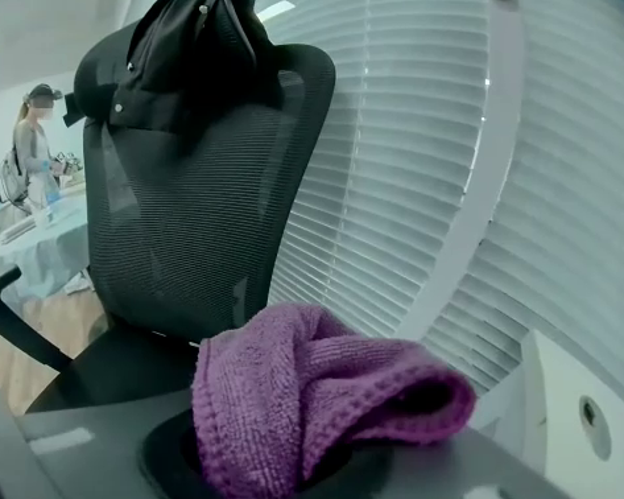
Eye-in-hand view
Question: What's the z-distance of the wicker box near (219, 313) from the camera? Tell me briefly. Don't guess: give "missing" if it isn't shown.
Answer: missing

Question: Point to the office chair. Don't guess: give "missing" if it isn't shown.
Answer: (186, 210)

